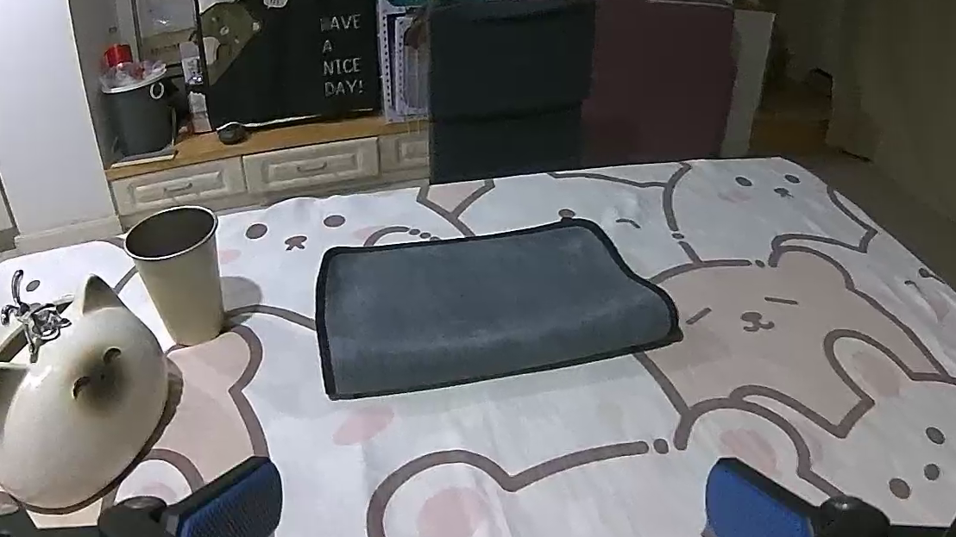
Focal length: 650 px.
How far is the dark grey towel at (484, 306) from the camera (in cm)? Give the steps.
Physical size ≈ 30.3 cm
Edges: (316, 327), (655, 285)
Apparent size = √((655 - 316)² + (327 - 285)²) = 342 px
Distance from the camera = focal length · physical size / apparent size = 650 · 30.3 / 342 = 57.6 cm
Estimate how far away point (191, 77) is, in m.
2.038
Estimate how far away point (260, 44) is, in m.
1.939
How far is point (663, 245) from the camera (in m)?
0.677
